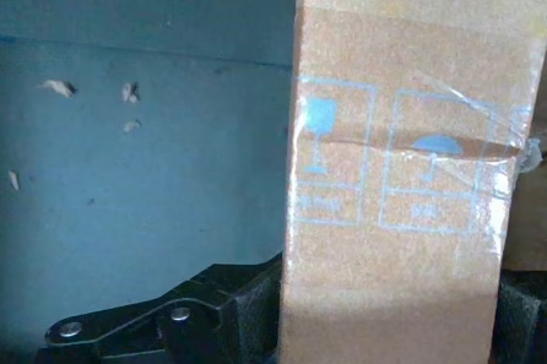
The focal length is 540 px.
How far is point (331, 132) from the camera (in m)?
0.12
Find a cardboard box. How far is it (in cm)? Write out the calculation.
Location: (400, 280)
Edges: (287, 213), (506, 225)
Apparent size = √((506 − 287)² + (225 − 213)²) = 219 px
Actual size ≈ 5.1 cm
Depth = focal length × actual size / apparent size = 540 × 5.1 / 219 = 12.6 cm
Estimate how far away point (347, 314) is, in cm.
12.6
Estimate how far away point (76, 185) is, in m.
0.29
